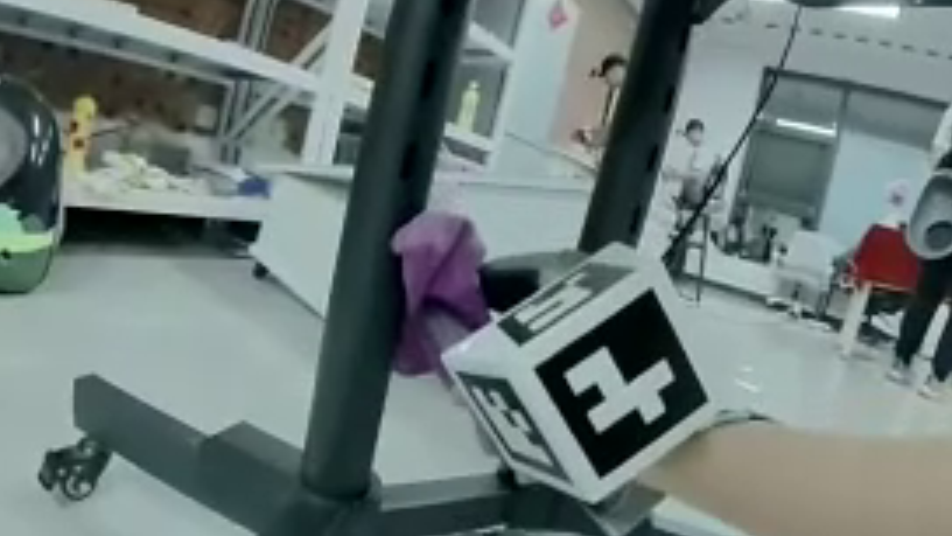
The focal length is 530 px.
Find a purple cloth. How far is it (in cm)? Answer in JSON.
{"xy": [442, 253], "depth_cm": 31.7}
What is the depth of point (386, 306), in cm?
32.4
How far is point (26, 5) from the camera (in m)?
0.87
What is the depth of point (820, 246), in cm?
469.4
